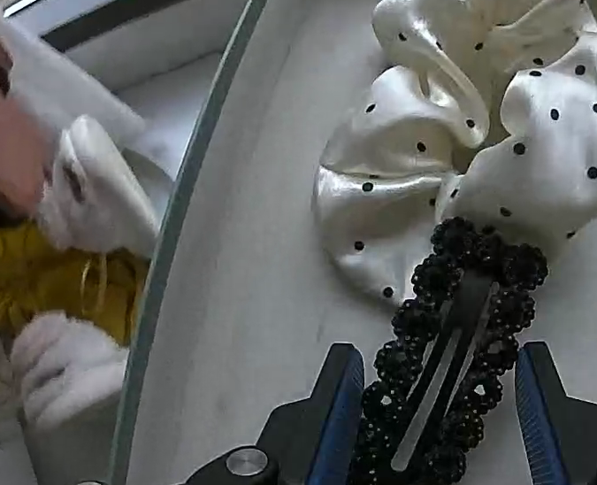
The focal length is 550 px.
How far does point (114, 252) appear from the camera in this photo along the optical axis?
675 mm

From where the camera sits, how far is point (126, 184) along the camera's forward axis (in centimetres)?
58.9

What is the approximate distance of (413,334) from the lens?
0.120 meters

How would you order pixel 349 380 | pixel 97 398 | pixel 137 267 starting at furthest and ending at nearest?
pixel 137 267, pixel 97 398, pixel 349 380

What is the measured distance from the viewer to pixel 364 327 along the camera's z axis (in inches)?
5.48

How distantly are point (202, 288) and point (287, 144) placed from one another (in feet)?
0.151

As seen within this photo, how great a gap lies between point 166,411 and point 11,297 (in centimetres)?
69.0

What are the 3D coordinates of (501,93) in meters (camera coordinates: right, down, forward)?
(0.046, -0.035, 0.117)

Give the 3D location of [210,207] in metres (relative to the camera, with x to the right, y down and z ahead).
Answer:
(-0.022, -0.008, 0.135)

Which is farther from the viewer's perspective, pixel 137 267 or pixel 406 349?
pixel 137 267

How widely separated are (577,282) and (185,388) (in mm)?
108

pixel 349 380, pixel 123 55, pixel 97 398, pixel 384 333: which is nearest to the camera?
pixel 349 380

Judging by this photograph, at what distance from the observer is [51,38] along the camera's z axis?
68.2cm

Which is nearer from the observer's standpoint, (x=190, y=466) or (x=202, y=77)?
(x=190, y=466)

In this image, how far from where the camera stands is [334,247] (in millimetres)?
135

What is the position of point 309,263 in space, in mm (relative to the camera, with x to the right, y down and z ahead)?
(3, 5, 145)

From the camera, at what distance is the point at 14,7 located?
69.9 centimetres

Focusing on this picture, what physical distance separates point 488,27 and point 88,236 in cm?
55.1

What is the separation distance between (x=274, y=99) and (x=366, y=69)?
0.092 feet

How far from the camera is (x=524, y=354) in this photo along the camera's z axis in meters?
0.105

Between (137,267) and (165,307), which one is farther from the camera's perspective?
(137,267)

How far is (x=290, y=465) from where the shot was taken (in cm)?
8.0

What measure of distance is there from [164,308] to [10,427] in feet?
2.507
